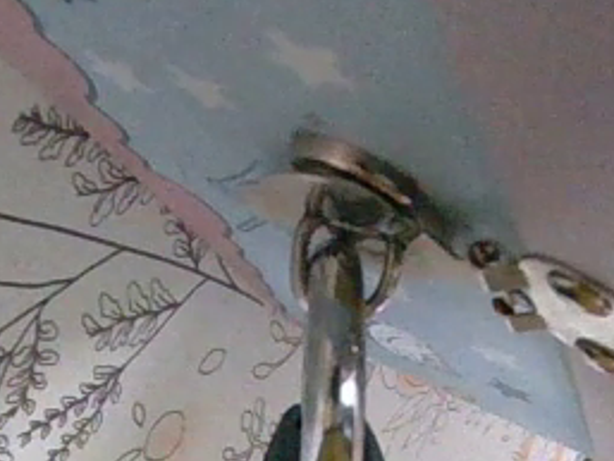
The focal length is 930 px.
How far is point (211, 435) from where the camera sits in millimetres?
155

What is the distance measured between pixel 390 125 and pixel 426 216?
0.47 inches

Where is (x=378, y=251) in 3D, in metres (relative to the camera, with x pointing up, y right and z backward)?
(-0.002, 0.006, -0.083)

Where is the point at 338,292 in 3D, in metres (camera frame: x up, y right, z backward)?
(-0.005, 0.003, -0.079)

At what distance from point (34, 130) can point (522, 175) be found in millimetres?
61

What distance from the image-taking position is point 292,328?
0.165 m

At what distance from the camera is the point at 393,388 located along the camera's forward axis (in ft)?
0.701

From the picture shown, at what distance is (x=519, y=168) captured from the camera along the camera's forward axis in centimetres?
6.2

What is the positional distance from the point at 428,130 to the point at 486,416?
0.234 m

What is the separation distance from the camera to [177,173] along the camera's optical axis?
10.5 centimetres

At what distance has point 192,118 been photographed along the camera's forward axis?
0.273 feet

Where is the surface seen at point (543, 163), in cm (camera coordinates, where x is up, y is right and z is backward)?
(0.4, 1.5, -6.0)

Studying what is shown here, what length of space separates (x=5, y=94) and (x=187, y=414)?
0.217ft

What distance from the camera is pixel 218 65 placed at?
0.070 metres

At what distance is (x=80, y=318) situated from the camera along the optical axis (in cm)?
11.9

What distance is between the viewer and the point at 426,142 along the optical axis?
0.065m

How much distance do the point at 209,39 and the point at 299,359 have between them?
0.364ft
